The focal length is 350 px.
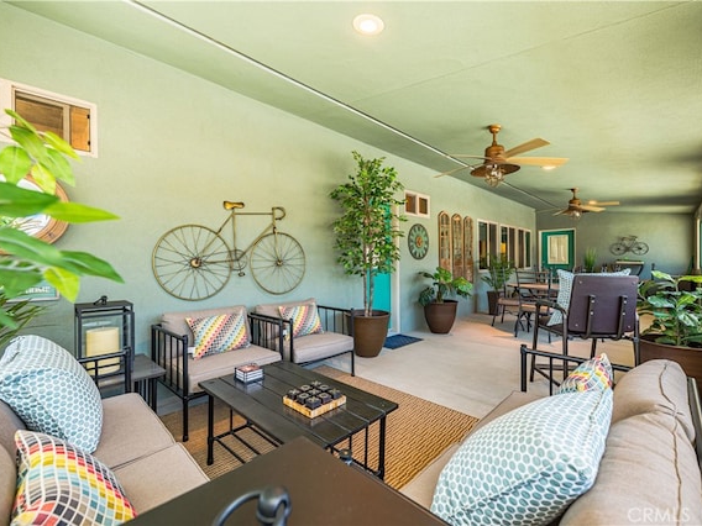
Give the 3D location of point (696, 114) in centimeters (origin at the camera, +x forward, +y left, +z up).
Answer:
(360, -360, 155)

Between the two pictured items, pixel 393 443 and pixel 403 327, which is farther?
pixel 403 327

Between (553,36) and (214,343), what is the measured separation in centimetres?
342

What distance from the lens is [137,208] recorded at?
2.81 meters

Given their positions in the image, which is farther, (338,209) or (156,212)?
(338,209)

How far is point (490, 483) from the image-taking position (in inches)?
34.9

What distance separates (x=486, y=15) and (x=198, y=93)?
8.01ft

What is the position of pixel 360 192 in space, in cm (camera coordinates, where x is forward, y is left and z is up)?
(414, -11, 85)

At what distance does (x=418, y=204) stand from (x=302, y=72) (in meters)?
3.32

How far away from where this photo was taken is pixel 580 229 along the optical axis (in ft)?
35.7

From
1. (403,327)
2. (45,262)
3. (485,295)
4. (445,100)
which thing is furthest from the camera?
(485,295)

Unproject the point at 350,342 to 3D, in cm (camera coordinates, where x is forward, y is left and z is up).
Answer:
(357, 1, -82)

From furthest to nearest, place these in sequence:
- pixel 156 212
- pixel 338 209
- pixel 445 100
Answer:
pixel 338 209 > pixel 445 100 > pixel 156 212

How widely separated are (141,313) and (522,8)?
11.5 feet

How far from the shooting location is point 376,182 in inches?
161

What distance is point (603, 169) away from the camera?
5.83m

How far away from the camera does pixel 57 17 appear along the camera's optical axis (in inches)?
94.5

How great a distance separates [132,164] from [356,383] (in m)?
2.74

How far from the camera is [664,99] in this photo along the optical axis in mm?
3295

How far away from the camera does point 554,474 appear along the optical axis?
0.78 meters

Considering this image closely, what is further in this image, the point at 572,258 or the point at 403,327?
the point at 572,258

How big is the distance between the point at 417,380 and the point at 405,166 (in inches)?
135

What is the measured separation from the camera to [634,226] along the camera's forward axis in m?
10.2
